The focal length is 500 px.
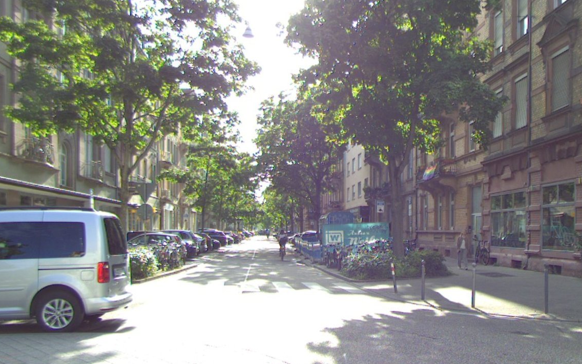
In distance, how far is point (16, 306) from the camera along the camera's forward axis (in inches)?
299

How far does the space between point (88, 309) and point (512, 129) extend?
57.0 ft

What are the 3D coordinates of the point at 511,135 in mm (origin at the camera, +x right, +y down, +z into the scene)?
(8923, -1844, 19830)

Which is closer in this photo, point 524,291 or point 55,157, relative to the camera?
point 524,291

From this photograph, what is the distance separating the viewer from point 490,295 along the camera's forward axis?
11.3 metres

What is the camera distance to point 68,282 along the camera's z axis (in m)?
7.90

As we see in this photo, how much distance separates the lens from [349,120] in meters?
18.1

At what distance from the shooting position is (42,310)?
305 inches

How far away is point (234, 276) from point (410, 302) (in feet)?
23.6

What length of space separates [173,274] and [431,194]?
17.2 m

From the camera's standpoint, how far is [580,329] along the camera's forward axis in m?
7.31

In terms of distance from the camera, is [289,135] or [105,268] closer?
[105,268]

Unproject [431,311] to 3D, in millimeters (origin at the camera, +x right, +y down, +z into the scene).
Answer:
(2718, 2398, 9393)

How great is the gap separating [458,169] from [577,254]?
1061 cm

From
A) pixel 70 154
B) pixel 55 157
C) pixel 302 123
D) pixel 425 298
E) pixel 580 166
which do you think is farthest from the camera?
pixel 302 123

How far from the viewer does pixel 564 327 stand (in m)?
7.60

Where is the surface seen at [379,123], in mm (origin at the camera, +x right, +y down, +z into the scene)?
(3806, -2390, 21517)

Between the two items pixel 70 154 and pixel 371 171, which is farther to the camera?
pixel 371 171

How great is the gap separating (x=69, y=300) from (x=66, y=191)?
18994 millimetres

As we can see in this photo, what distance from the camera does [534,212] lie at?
17563 millimetres

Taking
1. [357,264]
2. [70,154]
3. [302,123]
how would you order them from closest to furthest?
[357,264], [70,154], [302,123]

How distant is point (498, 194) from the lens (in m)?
21.0

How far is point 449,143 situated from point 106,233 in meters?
23.1
